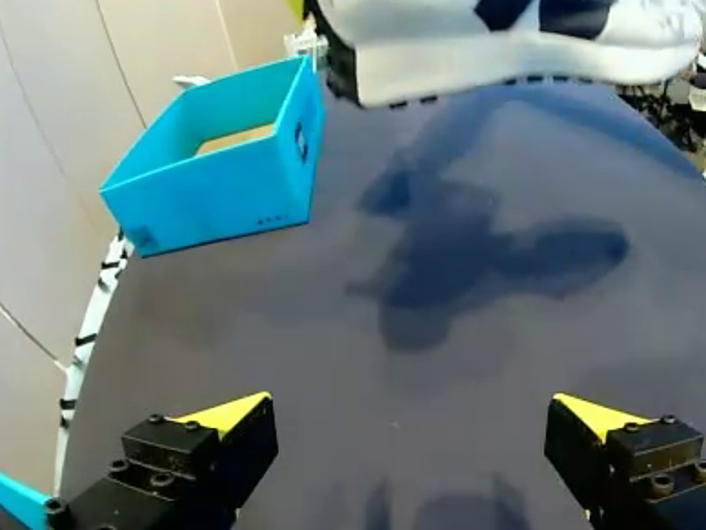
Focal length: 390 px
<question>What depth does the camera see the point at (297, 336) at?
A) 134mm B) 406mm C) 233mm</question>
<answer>B) 406mm</answer>
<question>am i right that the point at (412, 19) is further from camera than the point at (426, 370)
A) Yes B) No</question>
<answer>B) No</answer>
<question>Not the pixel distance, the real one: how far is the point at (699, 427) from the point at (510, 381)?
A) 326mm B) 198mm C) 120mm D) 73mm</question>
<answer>B) 198mm</answer>
